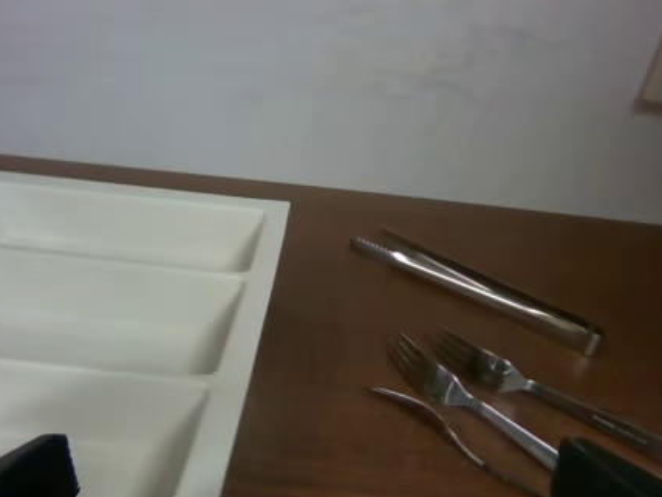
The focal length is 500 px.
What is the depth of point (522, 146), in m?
0.58
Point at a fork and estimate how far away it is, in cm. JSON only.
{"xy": [475, 361], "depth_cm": 35.1}
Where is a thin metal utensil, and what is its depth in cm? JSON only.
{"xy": [410, 401], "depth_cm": 32.3}
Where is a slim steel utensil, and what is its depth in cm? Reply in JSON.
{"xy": [410, 256], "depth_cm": 47.2}
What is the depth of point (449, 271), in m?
0.45
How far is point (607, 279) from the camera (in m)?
0.49
